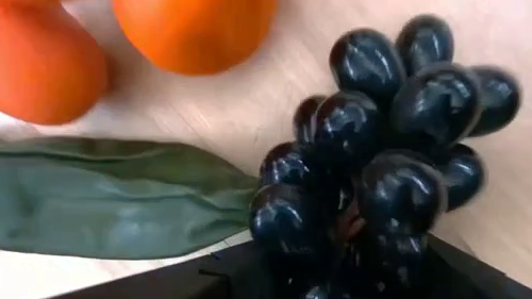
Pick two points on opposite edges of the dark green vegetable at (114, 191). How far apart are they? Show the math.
True size ≈ 4.1 cm
Opposite edges: (112, 257), (117, 140)
Apparent size = √((117 - 112)² + (257 - 140)²) = 117 px
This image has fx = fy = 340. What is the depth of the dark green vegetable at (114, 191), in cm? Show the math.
Depth = focal length · true size / apparent size = 340 · 4.1 / 117 = 11.9 cm
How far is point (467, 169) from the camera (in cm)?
8.1
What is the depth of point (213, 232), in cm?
11.5
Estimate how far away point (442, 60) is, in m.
0.080
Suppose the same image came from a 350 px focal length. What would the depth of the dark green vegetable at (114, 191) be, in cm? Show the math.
Depth = focal length · true size / apparent size = 350 · 4.1 / 117 = 12.3 cm
